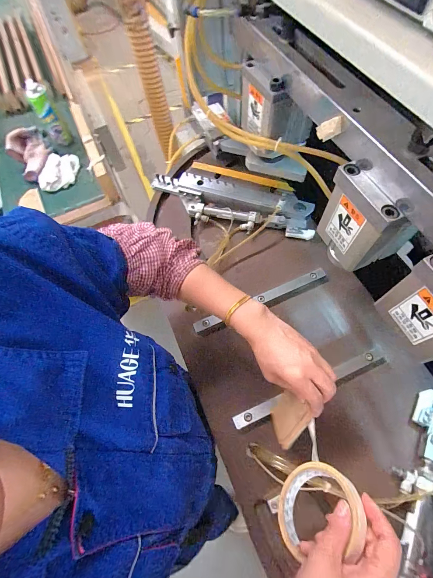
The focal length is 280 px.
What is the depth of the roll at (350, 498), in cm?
29.9
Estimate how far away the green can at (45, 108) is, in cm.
87.2
